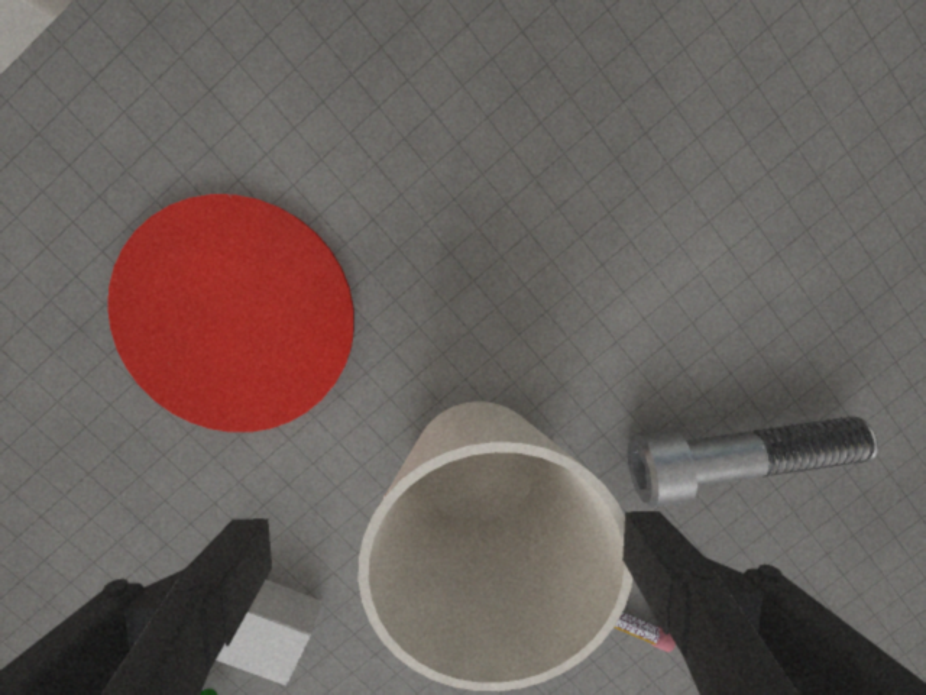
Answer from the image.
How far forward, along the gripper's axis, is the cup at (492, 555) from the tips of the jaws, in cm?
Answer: 5.8
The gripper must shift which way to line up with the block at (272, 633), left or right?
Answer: left
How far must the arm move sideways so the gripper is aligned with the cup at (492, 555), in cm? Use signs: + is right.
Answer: 1.8
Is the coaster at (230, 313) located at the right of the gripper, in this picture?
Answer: nope
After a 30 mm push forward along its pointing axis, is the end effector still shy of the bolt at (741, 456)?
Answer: yep
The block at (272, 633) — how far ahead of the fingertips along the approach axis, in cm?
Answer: 6.1
